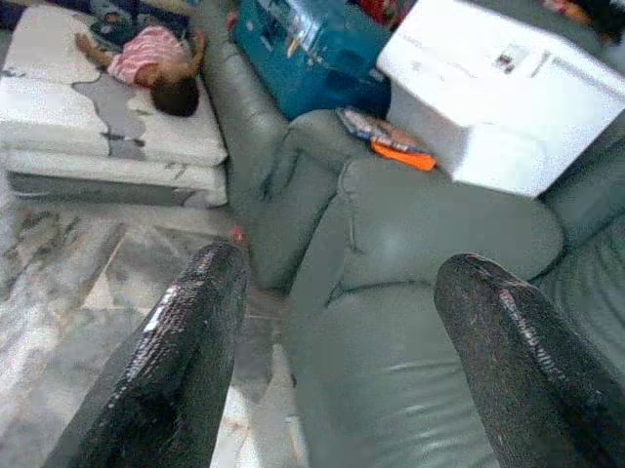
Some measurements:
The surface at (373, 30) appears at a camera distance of 100.6 centimeters.
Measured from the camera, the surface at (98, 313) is 89.1 centimeters away.
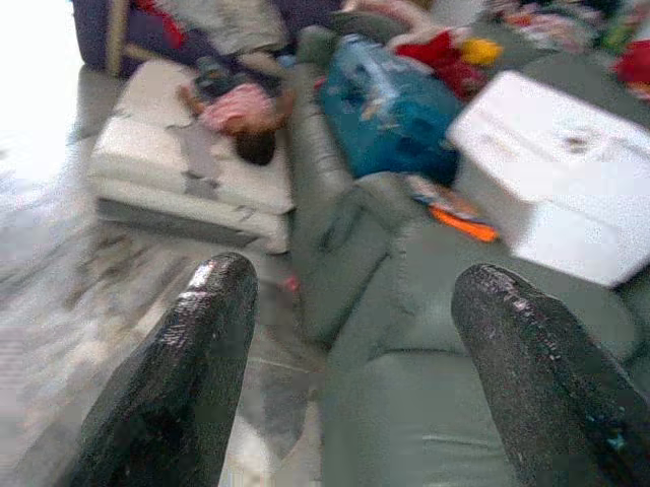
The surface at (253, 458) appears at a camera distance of 86.1 centimeters.
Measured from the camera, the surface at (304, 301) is 113.0 centimeters away.
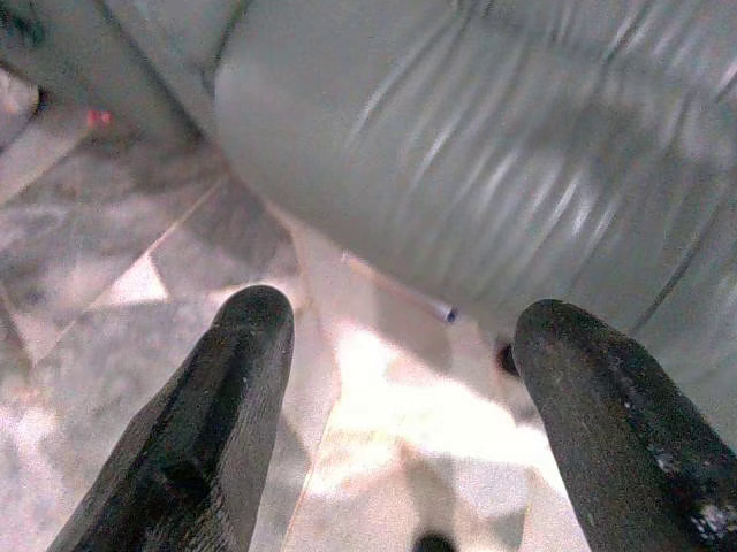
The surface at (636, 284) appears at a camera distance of 31.7 centimeters.
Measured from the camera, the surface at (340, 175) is 35.9 centimeters away.
